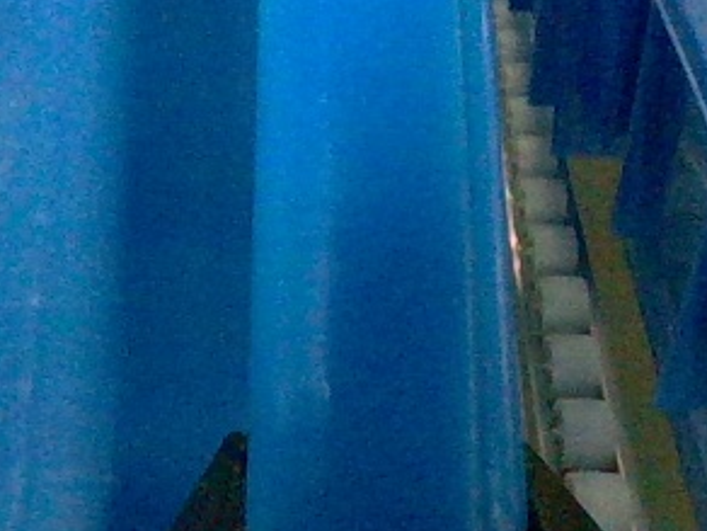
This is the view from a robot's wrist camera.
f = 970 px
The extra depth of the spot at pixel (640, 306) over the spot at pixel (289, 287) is 0.380 m.
